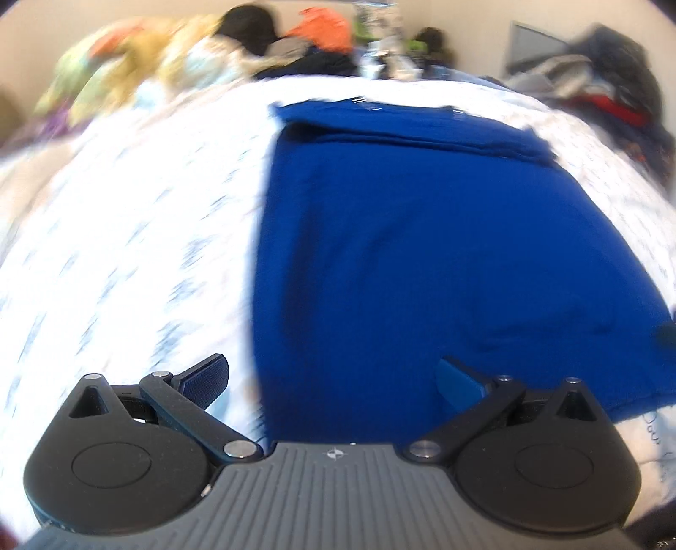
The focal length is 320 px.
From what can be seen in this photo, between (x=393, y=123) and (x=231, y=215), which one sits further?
(x=393, y=123)

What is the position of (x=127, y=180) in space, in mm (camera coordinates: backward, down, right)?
(-294, -118, -241)

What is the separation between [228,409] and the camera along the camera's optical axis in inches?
5.95

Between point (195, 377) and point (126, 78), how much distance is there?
2.968 feet

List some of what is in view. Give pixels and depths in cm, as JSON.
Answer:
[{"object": "white script-printed bedsheet", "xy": [140, 220], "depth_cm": 24.1}, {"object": "blue shirt", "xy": [422, 236], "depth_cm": 22.5}]

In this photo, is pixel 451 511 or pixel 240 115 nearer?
pixel 451 511

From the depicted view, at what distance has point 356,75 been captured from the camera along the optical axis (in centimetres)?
75.0

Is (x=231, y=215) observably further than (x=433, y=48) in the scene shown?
No

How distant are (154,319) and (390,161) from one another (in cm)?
26.0

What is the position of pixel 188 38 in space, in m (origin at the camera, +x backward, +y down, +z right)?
(-0.610, -0.681, -0.410)

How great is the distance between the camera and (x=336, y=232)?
8.94 inches

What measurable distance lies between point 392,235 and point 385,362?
98mm

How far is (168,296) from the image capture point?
0.613ft

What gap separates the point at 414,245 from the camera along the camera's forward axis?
0.219 meters

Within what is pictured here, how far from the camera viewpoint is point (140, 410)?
0.080 metres

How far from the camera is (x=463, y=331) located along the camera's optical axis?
0.577 ft

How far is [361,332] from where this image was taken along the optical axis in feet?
0.584

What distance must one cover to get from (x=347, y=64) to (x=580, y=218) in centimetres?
75.2
